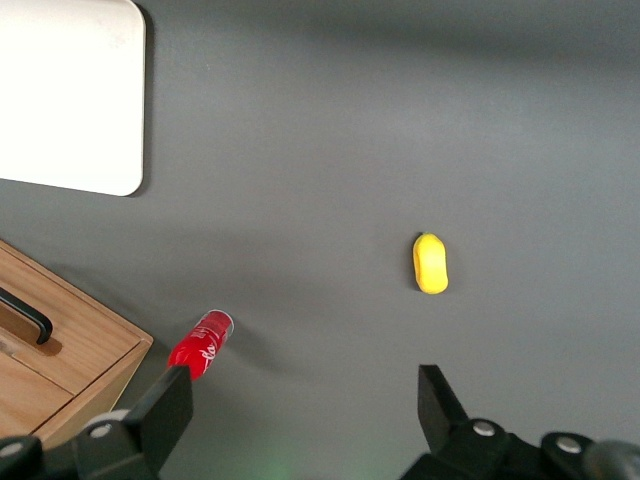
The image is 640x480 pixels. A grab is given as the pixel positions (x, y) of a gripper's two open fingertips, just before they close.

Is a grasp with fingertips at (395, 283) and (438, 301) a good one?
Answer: No

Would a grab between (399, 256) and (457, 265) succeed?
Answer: Yes

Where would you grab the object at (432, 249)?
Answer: [[406, 263], [449, 259]]

